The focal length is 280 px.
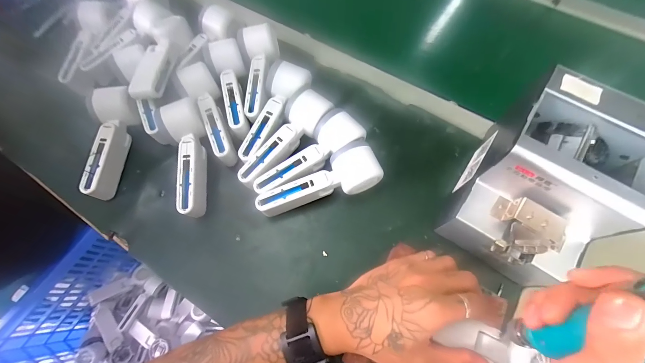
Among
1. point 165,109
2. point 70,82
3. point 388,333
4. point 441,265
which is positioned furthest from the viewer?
point 70,82

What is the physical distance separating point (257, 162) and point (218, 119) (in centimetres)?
8.7

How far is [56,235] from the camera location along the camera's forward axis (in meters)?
0.885

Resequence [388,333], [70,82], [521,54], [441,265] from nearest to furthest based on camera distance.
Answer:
[388,333] → [441,265] → [70,82] → [521,54]

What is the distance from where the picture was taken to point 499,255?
31.3cm

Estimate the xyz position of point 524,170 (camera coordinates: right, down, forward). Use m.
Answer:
(0.192, -0.010, 0.271)

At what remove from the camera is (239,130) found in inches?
15.45

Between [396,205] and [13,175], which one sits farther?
[13,175]

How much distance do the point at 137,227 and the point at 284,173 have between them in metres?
0.209

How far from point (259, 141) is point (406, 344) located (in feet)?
0.952

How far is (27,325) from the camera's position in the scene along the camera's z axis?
2.143 ft

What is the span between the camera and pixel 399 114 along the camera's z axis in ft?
1.445

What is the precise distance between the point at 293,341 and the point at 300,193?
0.164m

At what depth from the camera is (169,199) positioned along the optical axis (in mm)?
401

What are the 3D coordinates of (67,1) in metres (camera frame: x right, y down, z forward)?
(-0.488, -0.343, 0.544)

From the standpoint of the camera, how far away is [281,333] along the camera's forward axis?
0.898 feet

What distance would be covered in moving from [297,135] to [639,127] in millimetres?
357

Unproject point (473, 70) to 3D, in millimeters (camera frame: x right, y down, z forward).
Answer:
(343, -253, 649)

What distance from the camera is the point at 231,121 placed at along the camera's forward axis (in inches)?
15.50

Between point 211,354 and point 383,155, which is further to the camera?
point 383,155

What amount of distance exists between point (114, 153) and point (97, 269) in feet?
1.846

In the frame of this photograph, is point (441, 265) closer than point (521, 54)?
Yes

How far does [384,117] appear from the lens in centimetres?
44.1
